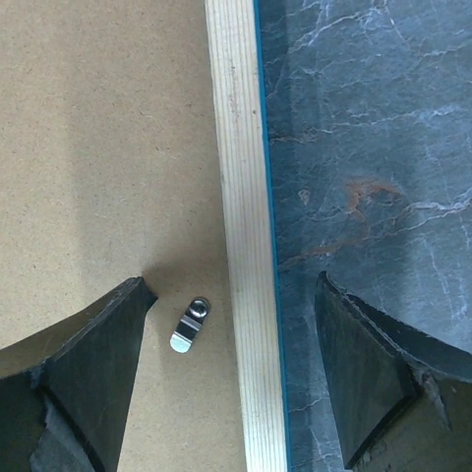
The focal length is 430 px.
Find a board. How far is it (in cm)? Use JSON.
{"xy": [16, 147], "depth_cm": 15.1}
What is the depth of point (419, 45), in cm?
13.6
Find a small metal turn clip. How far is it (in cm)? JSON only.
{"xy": [190, 324], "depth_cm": 15.3}
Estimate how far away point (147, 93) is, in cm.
14.3
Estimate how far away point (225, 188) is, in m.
0.134
